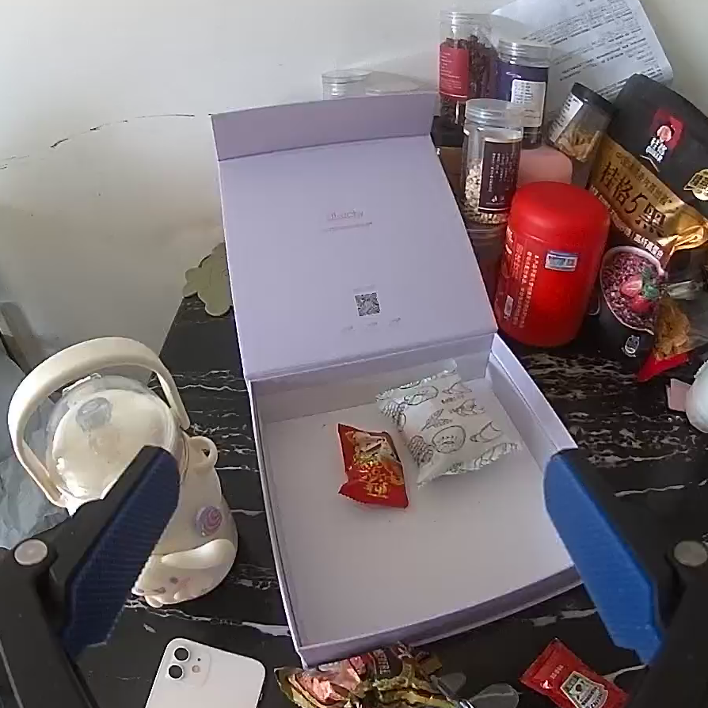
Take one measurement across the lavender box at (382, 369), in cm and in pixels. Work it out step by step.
Real span ≈ 23.0 cm
Endpoints: (249, 391), (509, 349)
Apparent span = √((509 - 249)² + (391 - 349)²) = 263 px
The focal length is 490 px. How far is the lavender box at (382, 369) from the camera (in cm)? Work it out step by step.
Depth = focal length × real span / apparent span = 490 × 23.0 / 263 = 42.9 cm
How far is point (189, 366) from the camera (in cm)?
48.3
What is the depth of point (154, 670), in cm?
24.0
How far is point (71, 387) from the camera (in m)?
0.230
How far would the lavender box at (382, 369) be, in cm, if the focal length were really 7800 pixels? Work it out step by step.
Depth = focal length × real span / apparent span = 7800 × 23.0 / 263 = 682.1 cm
